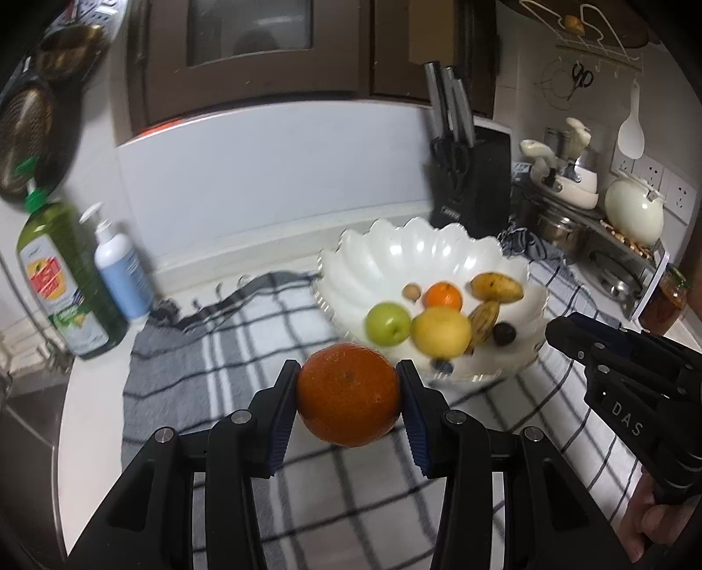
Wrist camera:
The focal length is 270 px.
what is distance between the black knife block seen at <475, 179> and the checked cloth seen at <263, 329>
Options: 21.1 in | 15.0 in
15.0 in

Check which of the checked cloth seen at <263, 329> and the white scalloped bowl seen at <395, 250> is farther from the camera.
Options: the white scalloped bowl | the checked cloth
the white scalloped bowl

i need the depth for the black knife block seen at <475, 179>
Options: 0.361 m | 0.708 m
0.361 m

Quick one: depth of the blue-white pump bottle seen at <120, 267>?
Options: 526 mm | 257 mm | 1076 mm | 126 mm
257 mm

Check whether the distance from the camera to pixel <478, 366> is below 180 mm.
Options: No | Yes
No

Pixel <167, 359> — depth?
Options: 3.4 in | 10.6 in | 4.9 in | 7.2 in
10.6 in

